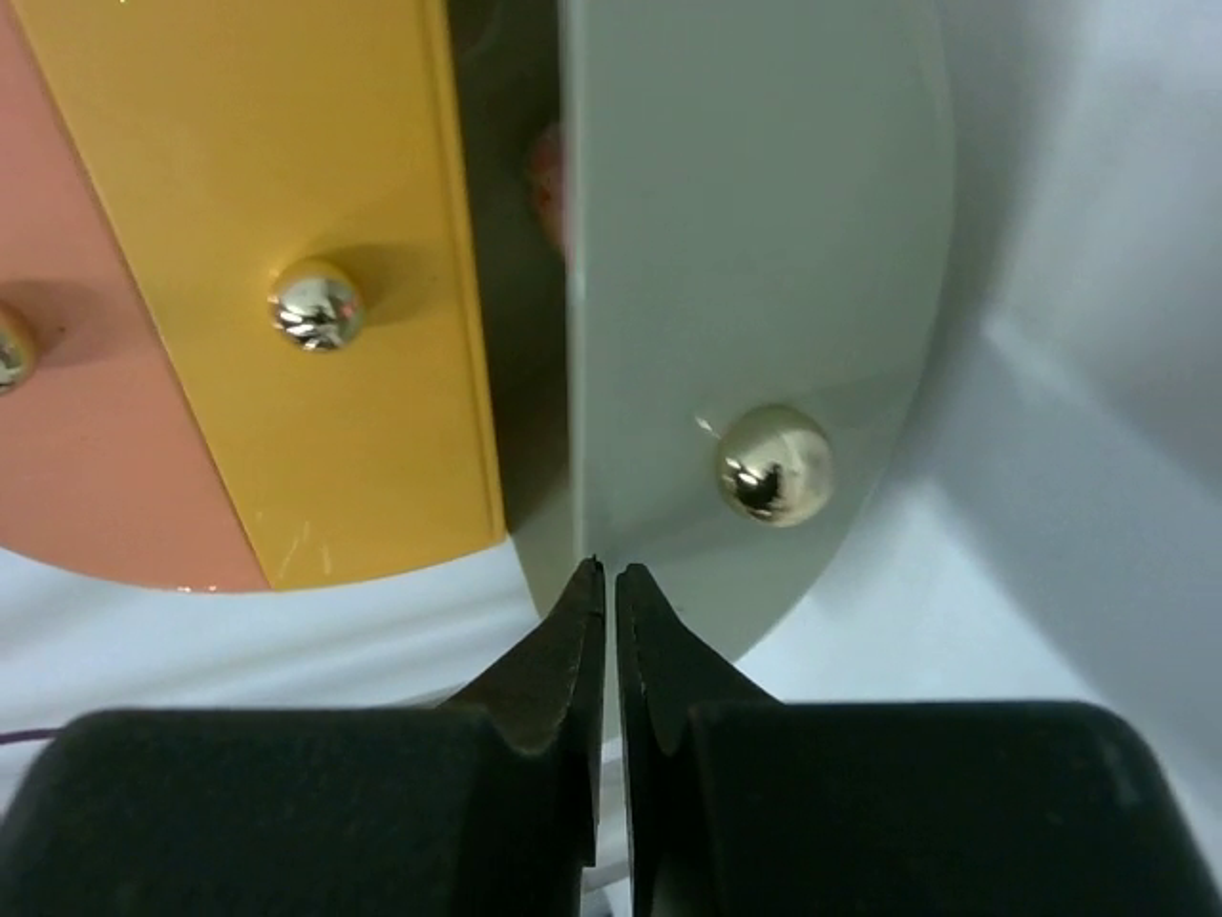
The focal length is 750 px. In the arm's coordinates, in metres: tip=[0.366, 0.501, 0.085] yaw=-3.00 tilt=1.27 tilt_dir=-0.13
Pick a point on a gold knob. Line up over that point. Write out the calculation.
Gold knob: at (20, 352)
Where the gripper would land: (716, 552)
Error right in the picture ~ -0.082 m
Error up in the picture ~ 0.029 m
Picture right, in the arm's axes = (cos(yaw), sin(yaw)) = (cos(-3.00), sin(-3.00)) = (-0.990, -0.141)
Picture up, in the arm's axes = (-sin(yaw), cos(yaw)) = (0.141, -0.990)
Move = error right * picture right + error up * picture up = -0.082 * (-0.990, -0.141) + 0.029 * (0.141, -0.990) = (0.085, -0.017) m
Goal = tip + move = (0.366, 0.501) + (0.085, -0.017) = (0.451, 0.484) m
Length of the move = sqrt(0.085**2 + (-0.017)**2) = 0.087 m
Lined up to begin with (within 0.02 m)? 0.087 >= 0.02, so no
